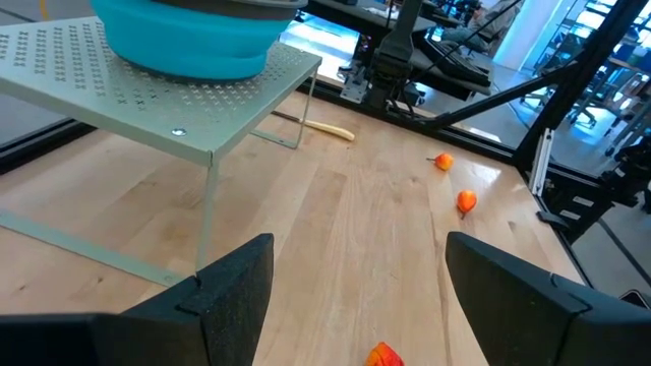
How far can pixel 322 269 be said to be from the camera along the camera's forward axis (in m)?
0.361

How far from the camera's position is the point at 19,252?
11.10 inches

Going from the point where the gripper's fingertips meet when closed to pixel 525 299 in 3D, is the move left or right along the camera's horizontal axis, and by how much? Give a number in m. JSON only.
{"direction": "right", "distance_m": 0.032}

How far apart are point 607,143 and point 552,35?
1631mm

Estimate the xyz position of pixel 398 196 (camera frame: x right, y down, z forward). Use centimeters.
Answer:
(11.1, 1.7, 52.3)

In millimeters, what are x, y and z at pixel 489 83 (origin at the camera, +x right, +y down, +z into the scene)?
(526, -334, 1065)

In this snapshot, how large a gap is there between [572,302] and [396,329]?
28.9cm

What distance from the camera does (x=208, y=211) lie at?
0.247 metres

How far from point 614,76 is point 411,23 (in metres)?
4.665

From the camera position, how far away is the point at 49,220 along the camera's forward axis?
1.035ft

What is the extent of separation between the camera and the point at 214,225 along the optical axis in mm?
370

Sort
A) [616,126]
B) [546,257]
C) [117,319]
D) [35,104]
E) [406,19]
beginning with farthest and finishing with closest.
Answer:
[616,126] > [406,19] > [546,257] > [35,104] > [117,319]

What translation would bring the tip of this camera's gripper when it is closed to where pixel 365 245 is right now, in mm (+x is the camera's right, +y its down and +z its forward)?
(37, 55, 301)

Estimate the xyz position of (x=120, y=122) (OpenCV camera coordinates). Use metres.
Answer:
(-0.136, -0.042, 0.214)

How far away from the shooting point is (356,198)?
487mm

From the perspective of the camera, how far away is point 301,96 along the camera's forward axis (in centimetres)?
74.9

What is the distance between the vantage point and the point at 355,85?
83.3 cm

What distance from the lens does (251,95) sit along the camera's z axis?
0.990 ft

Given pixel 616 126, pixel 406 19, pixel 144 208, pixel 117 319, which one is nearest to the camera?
pixel 117 319

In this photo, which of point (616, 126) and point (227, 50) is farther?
point (616, 126)

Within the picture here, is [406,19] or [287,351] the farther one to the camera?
[406,19]

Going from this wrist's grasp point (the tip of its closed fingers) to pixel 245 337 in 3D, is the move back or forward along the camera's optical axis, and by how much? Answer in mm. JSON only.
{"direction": "back", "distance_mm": 29}

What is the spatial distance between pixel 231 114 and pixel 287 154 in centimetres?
27.3

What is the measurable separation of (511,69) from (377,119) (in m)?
4.723

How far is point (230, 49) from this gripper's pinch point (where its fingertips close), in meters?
0.220

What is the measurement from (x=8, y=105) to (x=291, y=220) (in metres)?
0.382

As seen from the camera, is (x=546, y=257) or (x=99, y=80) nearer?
(x=99, y=80)
